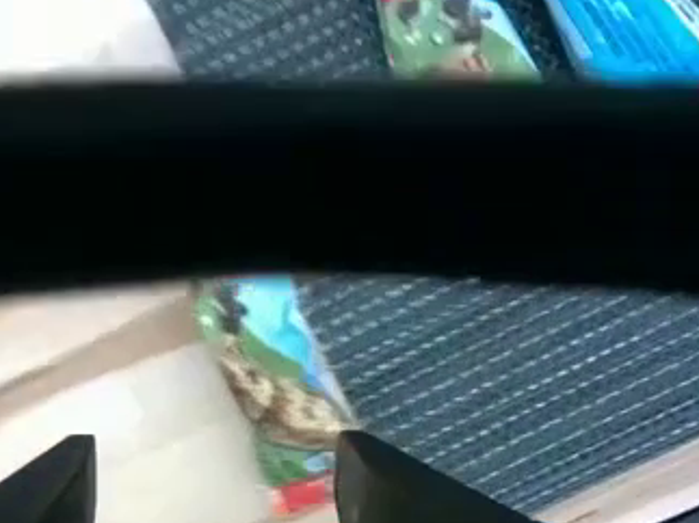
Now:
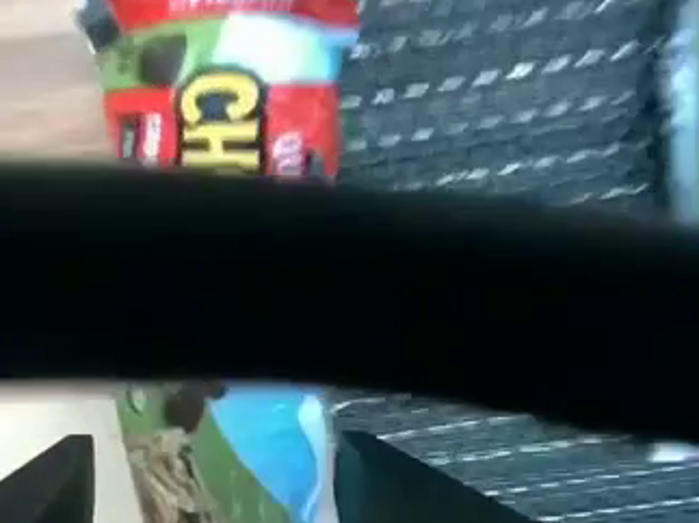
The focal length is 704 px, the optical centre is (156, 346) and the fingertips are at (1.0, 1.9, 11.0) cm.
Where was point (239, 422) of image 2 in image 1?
[260, 326]
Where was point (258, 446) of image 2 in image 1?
[275, 339]
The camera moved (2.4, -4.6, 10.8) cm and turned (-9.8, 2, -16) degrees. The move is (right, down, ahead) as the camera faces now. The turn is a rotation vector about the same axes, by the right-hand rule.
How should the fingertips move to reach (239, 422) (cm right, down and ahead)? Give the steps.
Same point in image 1: (260, 326)
Lens distortion: small
Corrected for the turn = (260, 326) rotated by (9.8, -2, 16) degrees = (255, 232)
Disparity in y = 232 - 422 = -190 px
Pixels from centre = 232 - 346 = -114 px
Depth = (focal length × move down - pixels from centre × move ahead) / disparity = (704 × (-4.6) - (-114) × 10.8) / (-190) = (-3238.4 - (-1231.2)) / (-190) = -2007.2 / (-190) = 10.6 cm
Right of the camera = (x - centre x) × depth / focal length = (239 - 156) × 10.6 / 704 = 1.2 cm
Down from the camera = (y - centre y) × depth / focal length = (422 - 346) × 10.6 / 704 = 1.1 cm
From the fingertips = (right, down, depth) - fingertips = (1.2, 1.1, 10.6) - (1.0, 1.9, 11.0) = (0.2, -0.8, -0.4) cm
Would closing now pinch that exact spot? yes
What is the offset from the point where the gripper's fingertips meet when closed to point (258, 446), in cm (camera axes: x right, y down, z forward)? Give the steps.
Same point in image 1: (275, 339)
Lens distortion: small
Corrected for the turn = (275, 339) rotated by (9.8, -2, 16) degrees = (266, 249)
Disparity in y = 249 - 446 = -197 px
Pixels from centre = 249 - 346 = -97 px
Depth = (focal length × move down - pixels from centre × move ahead) / disparity = (704 × (-4.6) - (-97) × 10.8) / (-197) = (-3238.4 - (-1047.6)) / (-197) = -2190.8 / (-197) = 11.1 cm
Right of the camera = (x - centre x) × depth / focal length = (258 - 156) × 11.1 / 704 = 1.6 cm
Down from the camera = (y - centre y) × depth / focal length = (446 - 346) × 11.1 / 704 = 1.6 cm
From the fingertips = (right, down, depth) - fingertips = (1.6, 1.6, 11.1) - (1.0, 1.9, 11.0) = (0.6, -0.3, 0.1) cm
Would closing now pinch that exact spot? yes
